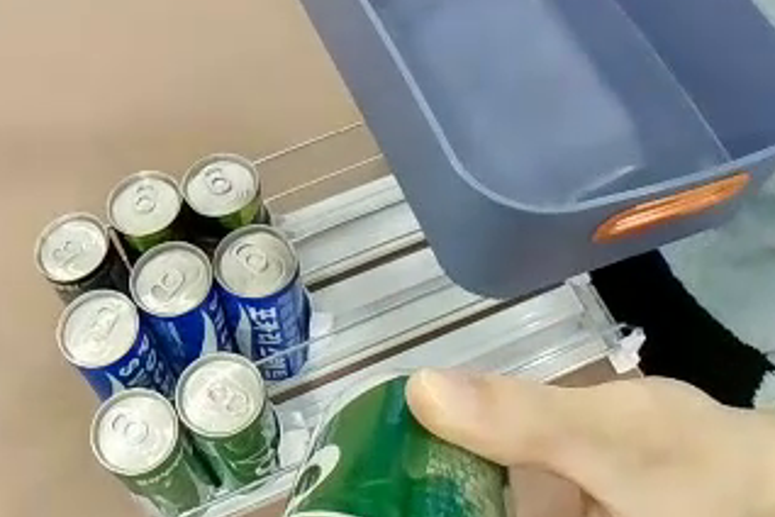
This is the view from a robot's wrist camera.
What depth would a depth sensor at the camera report for the green can at 137,437? [centimeters]
roughly 48.7 centimeters
How far should the jaws open to grab the green can at 137,437? [centimeters]
roughly 4.6 centimeters
